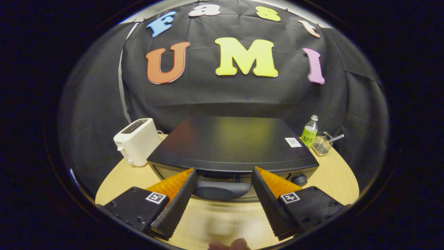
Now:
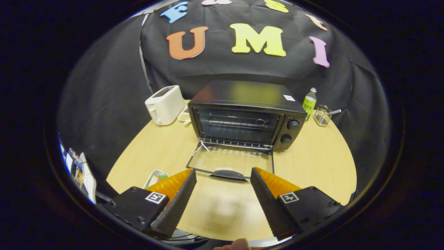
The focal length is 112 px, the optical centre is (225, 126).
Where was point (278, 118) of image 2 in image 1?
hidden
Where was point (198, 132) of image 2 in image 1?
hidden
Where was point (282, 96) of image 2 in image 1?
[284, 139]
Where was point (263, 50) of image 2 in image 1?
[251, 70]
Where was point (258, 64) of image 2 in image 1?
[247, 88]
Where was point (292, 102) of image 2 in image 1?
[299, 151]
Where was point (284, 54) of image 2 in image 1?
[276, 74]
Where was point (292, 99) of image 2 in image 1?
[297, 143]
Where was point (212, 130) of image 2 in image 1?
hidden
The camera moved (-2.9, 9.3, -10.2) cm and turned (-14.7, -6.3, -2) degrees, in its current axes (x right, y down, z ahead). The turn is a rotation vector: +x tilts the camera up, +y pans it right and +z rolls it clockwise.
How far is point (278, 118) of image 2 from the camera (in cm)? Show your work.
In image 1: hidden, so can't triangulate
Depth ≈ 27.7 cm
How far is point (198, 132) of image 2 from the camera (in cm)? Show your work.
In image 1: hidden, so can't triangulate
Depth ≈ 37.6 cm
